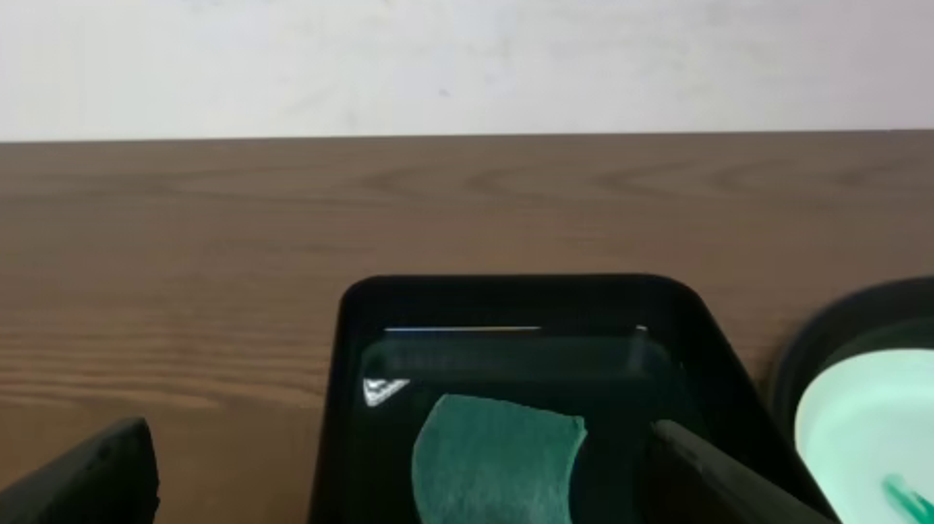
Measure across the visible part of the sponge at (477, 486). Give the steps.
True span: about 6.2 cm
Opposite edges: (412, 486), (569, 486)
Span in pixels = 569 - 412 = 157 px
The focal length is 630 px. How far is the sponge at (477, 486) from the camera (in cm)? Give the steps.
Depth = focal length * true span / span in pixels = 630 * 6.2 / 157 = 24.9 cm
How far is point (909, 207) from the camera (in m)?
0.48
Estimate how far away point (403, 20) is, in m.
0.56
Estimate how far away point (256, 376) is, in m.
0.34
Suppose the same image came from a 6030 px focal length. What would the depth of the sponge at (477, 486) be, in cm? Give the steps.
Depth = focal length * true span / span in pixels = 6030 * 6.2 / 157 = 238.1 cm
